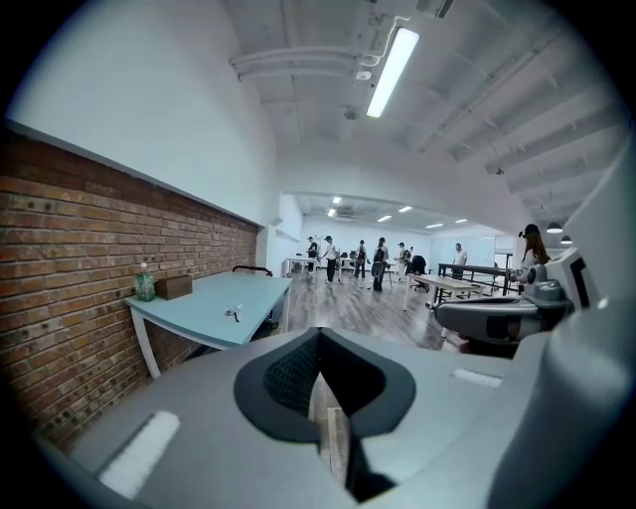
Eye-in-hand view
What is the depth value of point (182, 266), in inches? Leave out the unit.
36.3
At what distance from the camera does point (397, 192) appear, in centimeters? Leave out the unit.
254.8
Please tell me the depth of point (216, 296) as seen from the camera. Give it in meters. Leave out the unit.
0.807
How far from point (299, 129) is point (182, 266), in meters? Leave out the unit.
2.603
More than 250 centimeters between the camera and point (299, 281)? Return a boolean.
True
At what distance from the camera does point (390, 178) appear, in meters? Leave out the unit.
2.523
